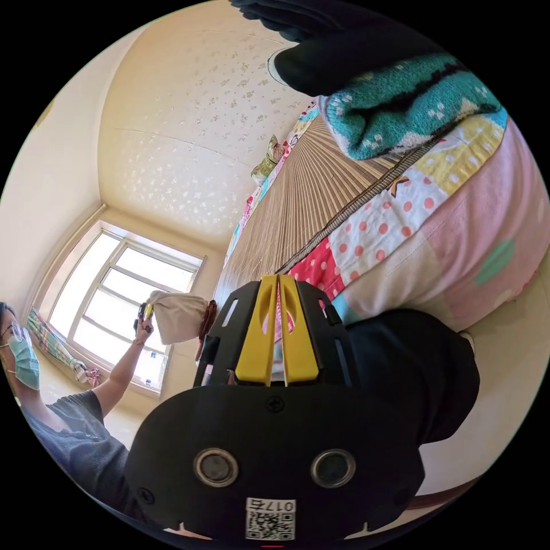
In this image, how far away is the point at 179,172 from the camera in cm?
132.6

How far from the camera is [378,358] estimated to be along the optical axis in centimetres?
12.4

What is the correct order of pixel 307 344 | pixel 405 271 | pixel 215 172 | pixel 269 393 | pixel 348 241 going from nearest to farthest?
pixel 269 393 < pixel 307 344 < pixel 405 271 < pixel 348 241 < pixel 215 172

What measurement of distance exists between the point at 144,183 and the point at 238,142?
125.2 cm

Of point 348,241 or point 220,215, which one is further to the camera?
point 220,215

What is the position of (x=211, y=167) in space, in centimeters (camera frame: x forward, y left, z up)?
(133.0, 65.3, 115.5)

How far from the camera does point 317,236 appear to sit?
0.650 ft

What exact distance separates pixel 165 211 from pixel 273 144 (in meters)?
1.59

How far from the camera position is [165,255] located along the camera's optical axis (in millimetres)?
1969

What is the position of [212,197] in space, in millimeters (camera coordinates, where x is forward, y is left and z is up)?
(1613, 722, 943)

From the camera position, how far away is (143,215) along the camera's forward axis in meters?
1.68

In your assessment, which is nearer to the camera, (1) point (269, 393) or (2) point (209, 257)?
(1) point (269, 393)

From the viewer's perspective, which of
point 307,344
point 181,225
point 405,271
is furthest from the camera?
point 181,225

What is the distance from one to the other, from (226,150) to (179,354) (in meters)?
2.07

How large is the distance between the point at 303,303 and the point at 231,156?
5.686 ft

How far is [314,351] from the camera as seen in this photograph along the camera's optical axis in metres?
0.07

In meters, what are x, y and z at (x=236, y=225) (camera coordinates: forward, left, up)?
(1.918, 0.486, 0.686)

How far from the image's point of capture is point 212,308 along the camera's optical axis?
3.331ft

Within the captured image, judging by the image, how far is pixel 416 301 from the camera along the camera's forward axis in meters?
0.12

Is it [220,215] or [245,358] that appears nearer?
[245,358]

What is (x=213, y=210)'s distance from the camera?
175.3 cm

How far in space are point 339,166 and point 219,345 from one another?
11.84 inches

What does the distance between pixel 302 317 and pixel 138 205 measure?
258.1 cm
